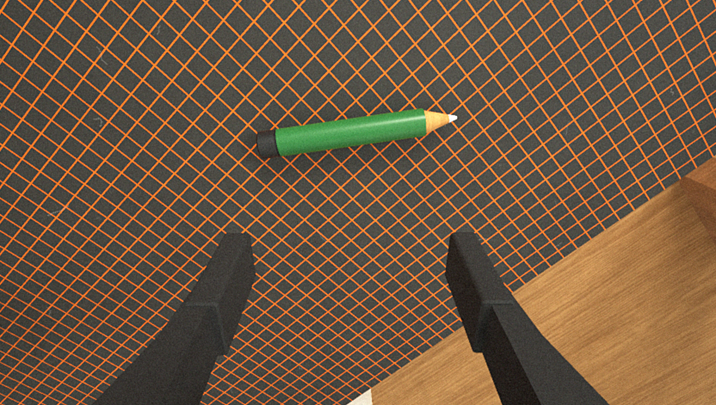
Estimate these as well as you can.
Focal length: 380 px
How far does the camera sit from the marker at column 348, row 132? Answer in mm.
209mm
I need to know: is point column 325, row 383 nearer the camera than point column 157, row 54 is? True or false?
False
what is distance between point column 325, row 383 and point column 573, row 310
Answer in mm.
1444mm
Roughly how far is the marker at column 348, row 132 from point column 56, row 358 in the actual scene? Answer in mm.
289mm
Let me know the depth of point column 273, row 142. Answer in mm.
209mm
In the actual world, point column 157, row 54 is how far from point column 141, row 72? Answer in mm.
14mm
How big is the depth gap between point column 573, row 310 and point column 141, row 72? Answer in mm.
1243mm
